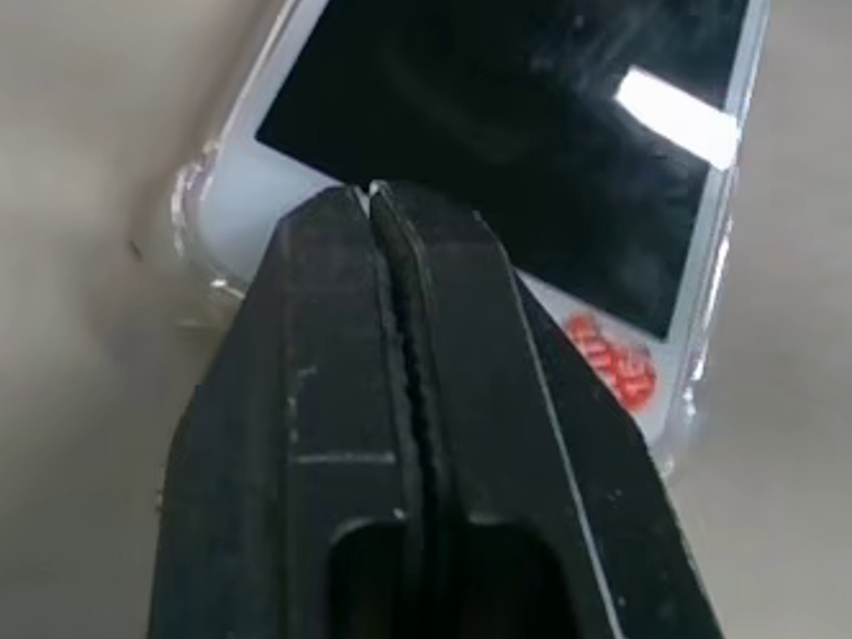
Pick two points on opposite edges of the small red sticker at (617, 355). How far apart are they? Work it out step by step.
Physical span ≈ 1.1 cm
Edges: (581, 313), (651, 395)
Apparent span = √((651 - 581)² + (395 - 313)²) = 108 px
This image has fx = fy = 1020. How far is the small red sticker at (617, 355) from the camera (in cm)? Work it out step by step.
Depth = focal length · physical span / apparent span = 1020 · 1.1 / 108 = 10.4 cm
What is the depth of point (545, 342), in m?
0.068
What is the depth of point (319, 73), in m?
0.115
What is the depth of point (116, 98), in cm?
11.4
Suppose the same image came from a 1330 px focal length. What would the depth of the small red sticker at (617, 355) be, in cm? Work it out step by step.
Depth = focal length · physical span / apparent span = 1330 · 1.1 / 108 = 13.5 cm
